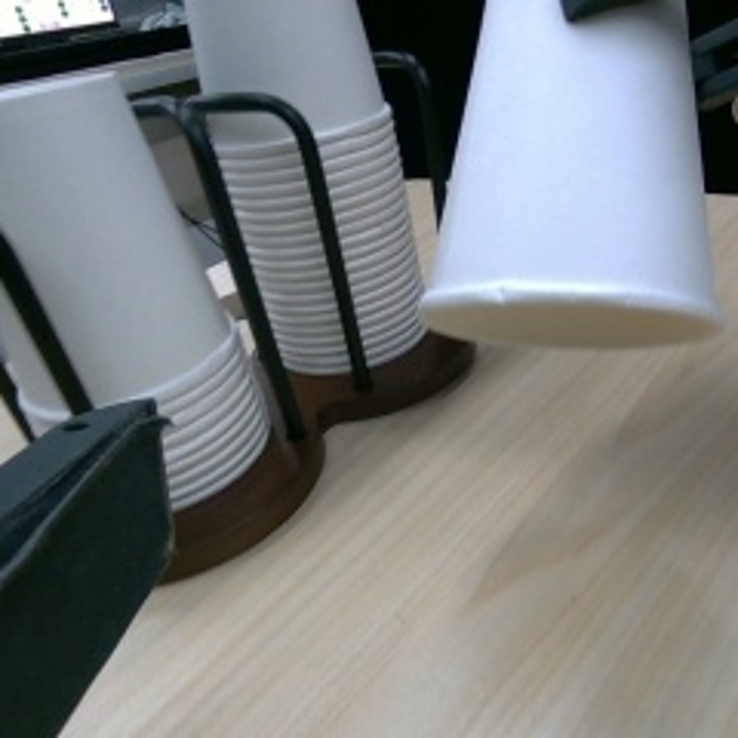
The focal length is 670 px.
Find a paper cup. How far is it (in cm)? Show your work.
Location: (573, 253)
Opposite edges: (456, 171), (699, 177)
Size in the image = sqrt((699 - 456)^2 + (177 - 171)^2) = 243 px
Real size: about 5.7 cm
Depth = focal length * real size / size in the image = 670 * 5.7 / 243 = 15.7 cm
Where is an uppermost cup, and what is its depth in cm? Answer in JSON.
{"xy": [284, 50], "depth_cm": 23.1}
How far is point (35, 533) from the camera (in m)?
0.06
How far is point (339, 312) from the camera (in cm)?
25.8
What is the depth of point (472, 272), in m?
0.15
